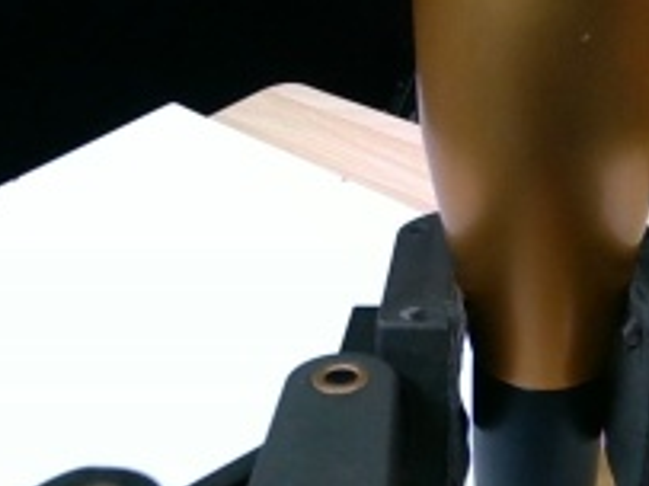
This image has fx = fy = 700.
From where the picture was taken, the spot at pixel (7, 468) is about 30.7 cm away.
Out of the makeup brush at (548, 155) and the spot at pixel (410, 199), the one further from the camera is the spot at pixel (410, 199).
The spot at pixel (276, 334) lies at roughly 32.8 cm from the camera.
